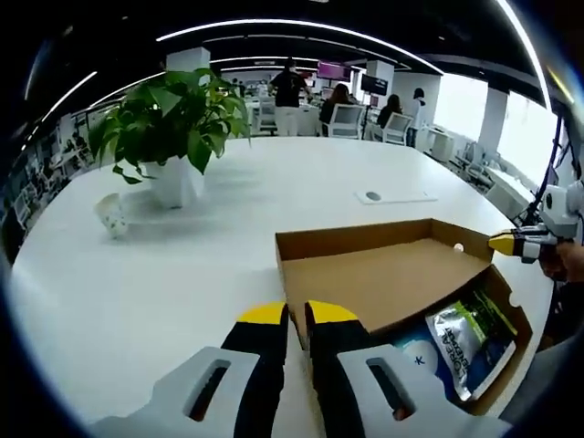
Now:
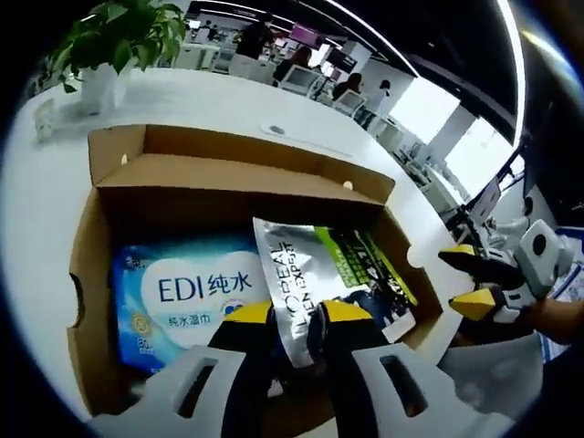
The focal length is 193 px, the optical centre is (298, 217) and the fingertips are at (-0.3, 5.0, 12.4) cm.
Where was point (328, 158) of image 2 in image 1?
[436, 221]
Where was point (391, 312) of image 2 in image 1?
[503, 347]
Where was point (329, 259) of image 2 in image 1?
[469, 327]
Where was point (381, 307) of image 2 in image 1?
[497, 347]
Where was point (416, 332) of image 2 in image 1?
[516, 355]
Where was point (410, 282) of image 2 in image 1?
[511, 318]
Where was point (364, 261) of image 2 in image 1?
[484, 316]
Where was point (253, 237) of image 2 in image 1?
[427, 331]
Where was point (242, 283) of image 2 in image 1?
[419, 362]
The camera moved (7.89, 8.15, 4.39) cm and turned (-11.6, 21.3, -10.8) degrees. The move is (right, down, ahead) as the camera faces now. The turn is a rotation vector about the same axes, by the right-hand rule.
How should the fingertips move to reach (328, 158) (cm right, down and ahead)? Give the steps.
In image 1: (436, 221)
Lens distortion: too large to triangulate
Depth: about 32.3 cm
Right of the camera: about 5.3 cm
Down from the camera: about -10.3 cm
From the fingertips = (right, down, depth) - fingertips = (5.3, -10.3, 32.3) - (-0.3, 5.0, 12.4) = (5.6, -15.3, 19.9) cm
If I closed now, would that point be between the fingertips? no
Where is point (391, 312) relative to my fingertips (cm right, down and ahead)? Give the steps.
In image 1: (503, 347)
Lens distortion: too large to triangulate
Depth: about 14.6 cm
Right of the camera: about 8.4 cm
Down from the camera: about 8.7 cm
From the fingertips = (right, down, depth) - fingertips = (8.4, 8.7, 14.6) - (-0.3, 5.0, 12.4) = (8.7, 3.7, 2.2) cm
If I closed now, would that point be between the fingertips? no
